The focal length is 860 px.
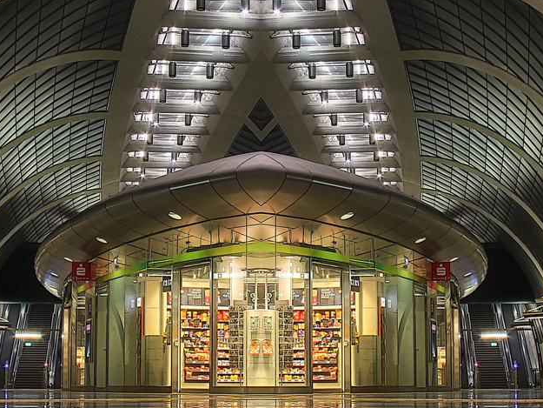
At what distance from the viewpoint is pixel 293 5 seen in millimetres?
37272

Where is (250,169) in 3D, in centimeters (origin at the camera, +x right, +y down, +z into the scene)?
(-52, -89, 2289)

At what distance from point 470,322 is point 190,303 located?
4055cm

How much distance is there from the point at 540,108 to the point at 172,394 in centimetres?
1966

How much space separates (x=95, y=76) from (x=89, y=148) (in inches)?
362

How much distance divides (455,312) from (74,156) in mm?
24962

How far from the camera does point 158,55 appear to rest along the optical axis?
128 feet

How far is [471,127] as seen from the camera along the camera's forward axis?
4077 centimetres

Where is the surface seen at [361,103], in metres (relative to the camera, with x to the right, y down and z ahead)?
(4.70, -5.08, 44.40)

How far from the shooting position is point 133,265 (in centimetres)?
2679

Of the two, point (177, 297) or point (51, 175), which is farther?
point (51, 175)

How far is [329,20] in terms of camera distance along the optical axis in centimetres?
3706

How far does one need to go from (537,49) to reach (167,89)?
63.7 ft

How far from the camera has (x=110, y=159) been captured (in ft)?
159

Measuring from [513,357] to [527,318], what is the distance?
3.85 meters

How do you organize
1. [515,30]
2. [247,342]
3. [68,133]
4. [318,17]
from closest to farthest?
[247,342] < [515,30] < [318,17] < [68,133]

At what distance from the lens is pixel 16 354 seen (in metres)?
63.0

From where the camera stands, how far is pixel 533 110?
34876 millimetres

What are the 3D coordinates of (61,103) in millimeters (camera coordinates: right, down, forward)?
(-9528, -4478, 40608)

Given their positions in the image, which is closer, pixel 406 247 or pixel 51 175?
pixel 406 247

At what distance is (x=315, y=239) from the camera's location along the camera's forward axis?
2570cm

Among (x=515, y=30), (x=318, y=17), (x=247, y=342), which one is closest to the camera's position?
(x=247, y=342)
